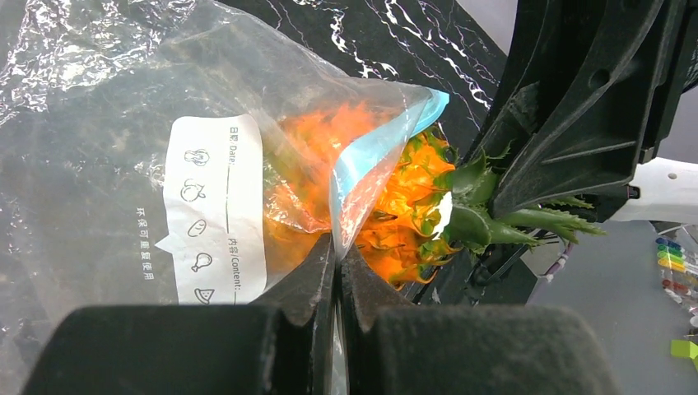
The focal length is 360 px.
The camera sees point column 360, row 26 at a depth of 18.8 inches.
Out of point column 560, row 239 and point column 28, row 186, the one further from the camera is point column 560, row 239.
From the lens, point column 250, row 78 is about 12.7 inches away.
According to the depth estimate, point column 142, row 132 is 12.2 inches from the camera.
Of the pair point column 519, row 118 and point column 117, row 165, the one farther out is point column 117, row 165.
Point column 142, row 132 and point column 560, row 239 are 21.4 inches apart.
